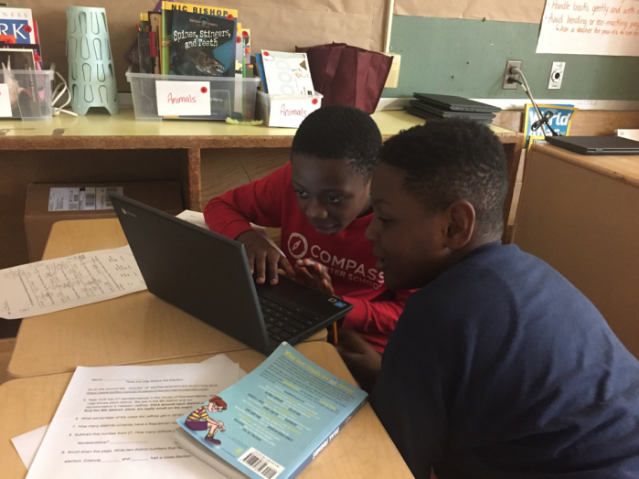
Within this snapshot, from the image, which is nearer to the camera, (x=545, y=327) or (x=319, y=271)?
(x=545, y=327)

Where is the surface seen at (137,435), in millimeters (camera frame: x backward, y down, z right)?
(-577, 228, -211)

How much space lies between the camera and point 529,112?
7.38 feet

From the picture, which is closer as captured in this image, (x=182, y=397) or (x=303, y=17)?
(x=182, y=397)

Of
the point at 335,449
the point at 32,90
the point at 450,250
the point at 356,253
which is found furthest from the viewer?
the point at 32,90

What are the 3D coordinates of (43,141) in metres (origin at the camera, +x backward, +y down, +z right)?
(-1.34, -0.26, -0.74)

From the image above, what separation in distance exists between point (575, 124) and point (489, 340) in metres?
2.12

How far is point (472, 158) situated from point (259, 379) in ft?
1.39

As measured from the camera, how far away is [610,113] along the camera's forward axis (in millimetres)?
2361

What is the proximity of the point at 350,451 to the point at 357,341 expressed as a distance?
29 cm

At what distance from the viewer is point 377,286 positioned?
45.3 inches

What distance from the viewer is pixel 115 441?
22.3 inches

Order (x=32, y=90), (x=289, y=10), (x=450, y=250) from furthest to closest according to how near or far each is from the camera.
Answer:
(x=289, y=10), (x=32, y=90), (x=450, y=250)

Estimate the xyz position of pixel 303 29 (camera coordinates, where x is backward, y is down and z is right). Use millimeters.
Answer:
(-1866, -787, -58)

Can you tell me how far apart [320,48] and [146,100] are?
61 centimetres

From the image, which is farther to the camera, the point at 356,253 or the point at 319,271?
the point at 356,253

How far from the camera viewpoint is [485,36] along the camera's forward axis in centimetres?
210

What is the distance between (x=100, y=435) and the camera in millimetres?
575

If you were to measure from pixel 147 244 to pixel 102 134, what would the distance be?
29.8 inches

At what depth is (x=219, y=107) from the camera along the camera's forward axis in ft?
5.38

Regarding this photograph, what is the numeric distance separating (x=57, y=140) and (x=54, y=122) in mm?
198

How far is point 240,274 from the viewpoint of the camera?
65cm

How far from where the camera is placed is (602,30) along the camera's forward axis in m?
2.22
